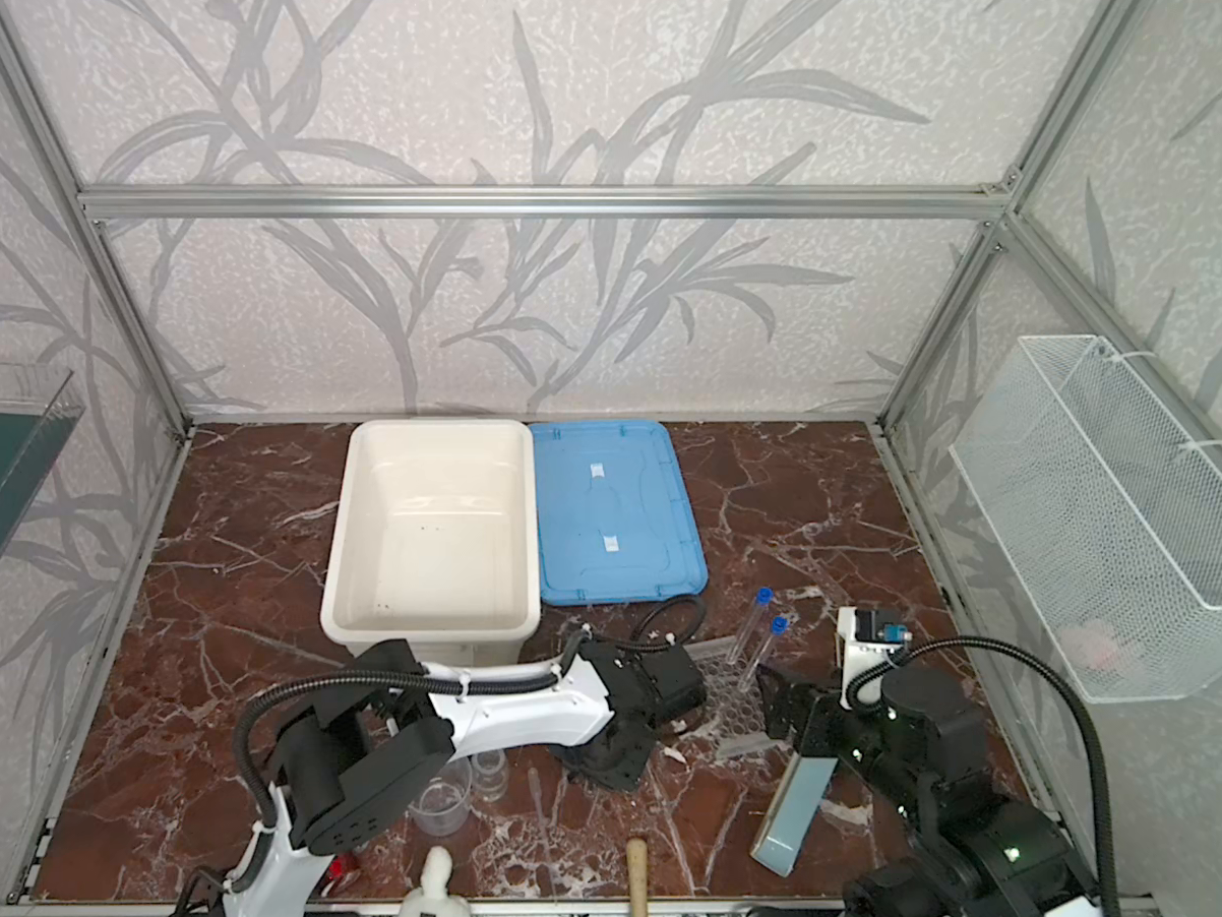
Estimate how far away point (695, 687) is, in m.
0.718
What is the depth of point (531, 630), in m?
0.801
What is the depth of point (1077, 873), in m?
0.510
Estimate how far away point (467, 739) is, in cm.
51.5
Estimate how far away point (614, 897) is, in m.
0.790
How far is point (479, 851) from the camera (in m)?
0.819
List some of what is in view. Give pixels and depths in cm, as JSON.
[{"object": "blue plastic bin lid", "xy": [633, 537], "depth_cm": 108.0}]
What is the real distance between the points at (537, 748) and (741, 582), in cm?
37.5
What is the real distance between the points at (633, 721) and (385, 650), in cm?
23.8
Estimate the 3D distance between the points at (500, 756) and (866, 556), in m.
0.617
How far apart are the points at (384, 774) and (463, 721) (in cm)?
6.2
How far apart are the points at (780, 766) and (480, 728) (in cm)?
52.1
